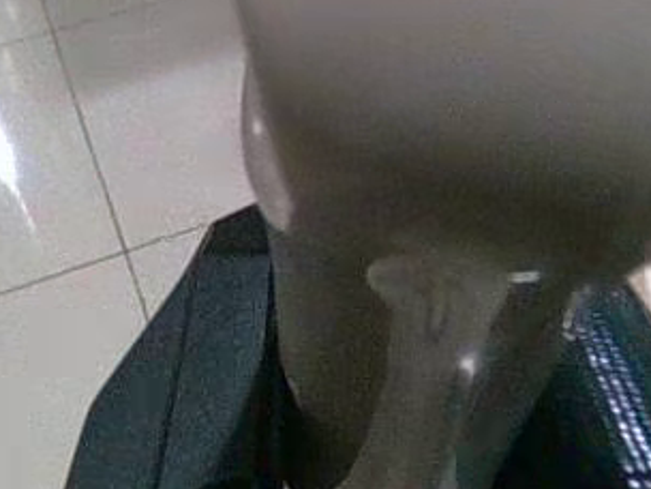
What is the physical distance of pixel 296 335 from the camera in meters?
0.066

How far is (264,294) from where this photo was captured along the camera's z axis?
0.071 m

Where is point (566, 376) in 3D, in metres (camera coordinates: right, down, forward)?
(0.018, 0.010, 0.067)

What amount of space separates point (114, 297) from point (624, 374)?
2.990 feet

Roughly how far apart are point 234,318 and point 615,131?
0.032m

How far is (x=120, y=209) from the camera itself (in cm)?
102.4

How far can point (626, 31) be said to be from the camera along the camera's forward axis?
0.175 feet

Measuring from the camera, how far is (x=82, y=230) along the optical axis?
3.299 feet

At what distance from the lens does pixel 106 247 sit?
98.7 cm

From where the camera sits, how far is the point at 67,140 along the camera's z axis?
110.6 centimetres

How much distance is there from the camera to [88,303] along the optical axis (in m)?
0.938

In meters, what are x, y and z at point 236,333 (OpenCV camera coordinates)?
(-0.007, 0.007, 0.069)

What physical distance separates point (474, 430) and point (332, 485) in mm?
16

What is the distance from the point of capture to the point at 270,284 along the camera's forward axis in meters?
0.072

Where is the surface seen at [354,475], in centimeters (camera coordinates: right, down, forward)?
(0.2, 1.8, 7.3)

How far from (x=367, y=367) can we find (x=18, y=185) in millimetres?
1064
